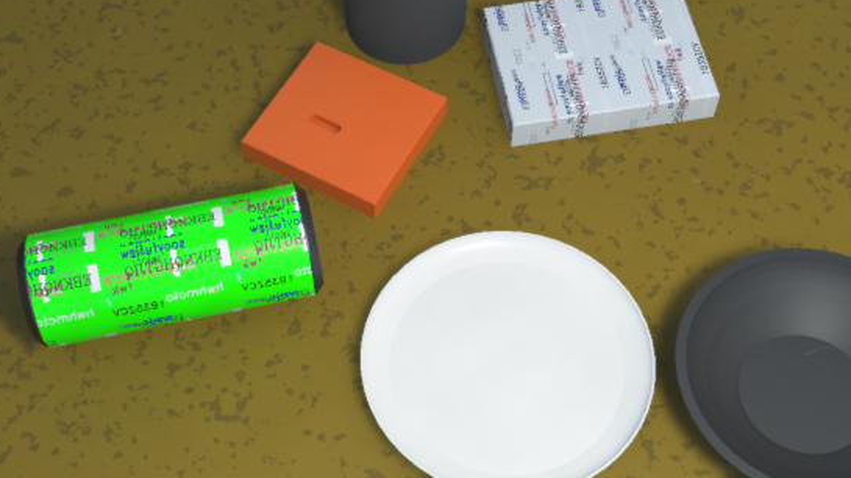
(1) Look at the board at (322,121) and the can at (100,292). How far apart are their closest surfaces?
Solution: Roughly 0.021 metres.
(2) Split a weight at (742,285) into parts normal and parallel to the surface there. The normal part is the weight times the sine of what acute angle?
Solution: Roughly 42 degrees.
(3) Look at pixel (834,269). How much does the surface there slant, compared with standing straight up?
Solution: Roughly 37 degrees.
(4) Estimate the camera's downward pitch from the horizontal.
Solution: Roughly 59 degrees.
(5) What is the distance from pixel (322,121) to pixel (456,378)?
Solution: Roughly 0.155 metres.
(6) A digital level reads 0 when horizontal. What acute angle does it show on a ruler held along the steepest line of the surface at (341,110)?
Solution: Roughly 0 degrees.
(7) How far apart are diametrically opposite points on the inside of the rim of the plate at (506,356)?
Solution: Roughly 0.131 metres.
